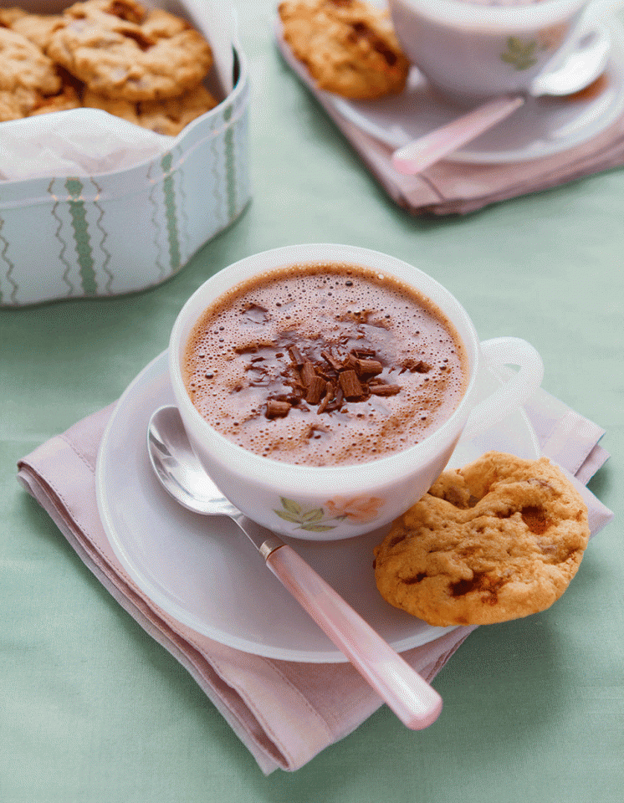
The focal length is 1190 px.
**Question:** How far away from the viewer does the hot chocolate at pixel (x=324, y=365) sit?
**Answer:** 0.387 m

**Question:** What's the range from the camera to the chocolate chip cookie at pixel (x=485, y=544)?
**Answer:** 0.369 m

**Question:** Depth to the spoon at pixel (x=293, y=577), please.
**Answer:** 0.370 m

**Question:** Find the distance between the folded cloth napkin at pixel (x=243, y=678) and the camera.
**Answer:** 0.372 m

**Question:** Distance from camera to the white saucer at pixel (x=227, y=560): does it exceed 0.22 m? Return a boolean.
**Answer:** true

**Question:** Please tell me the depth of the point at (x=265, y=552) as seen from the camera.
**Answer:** 0.381 m

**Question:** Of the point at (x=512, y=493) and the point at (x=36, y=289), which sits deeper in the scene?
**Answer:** the point at (x=36, y=289)

